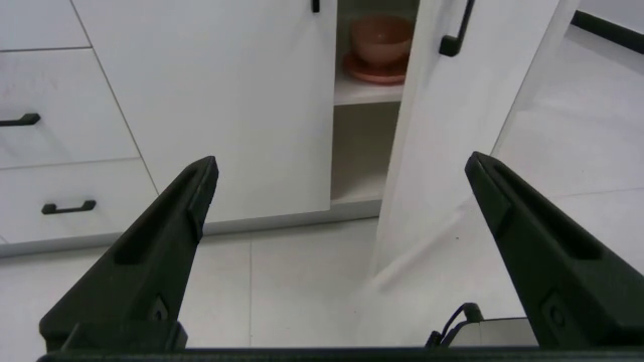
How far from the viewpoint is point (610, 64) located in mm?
1731

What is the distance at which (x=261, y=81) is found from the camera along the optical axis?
595 mm

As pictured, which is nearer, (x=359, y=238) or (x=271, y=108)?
(x=271, y=108)

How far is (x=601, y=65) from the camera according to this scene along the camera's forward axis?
171.9 centimetres

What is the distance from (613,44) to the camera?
1900 mm

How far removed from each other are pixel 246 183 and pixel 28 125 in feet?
1.30

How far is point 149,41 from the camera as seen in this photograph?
1.715 ft

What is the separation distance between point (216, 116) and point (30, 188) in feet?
1.42

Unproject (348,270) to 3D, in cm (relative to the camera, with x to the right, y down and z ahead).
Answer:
(7.2, 21.6, 82.6)

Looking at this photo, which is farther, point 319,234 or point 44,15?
point 319,234

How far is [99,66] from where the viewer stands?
535mm

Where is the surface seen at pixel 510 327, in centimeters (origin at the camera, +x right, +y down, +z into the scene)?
(28.3, 21.0, 47.9)

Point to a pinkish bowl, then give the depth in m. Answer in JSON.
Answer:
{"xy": [380, 34], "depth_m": 0.776}

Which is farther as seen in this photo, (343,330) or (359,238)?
(359,238)

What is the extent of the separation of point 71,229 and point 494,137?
100.5 cm

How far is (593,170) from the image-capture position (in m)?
1.16

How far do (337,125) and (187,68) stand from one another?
0.56m

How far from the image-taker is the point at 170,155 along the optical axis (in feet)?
2.17
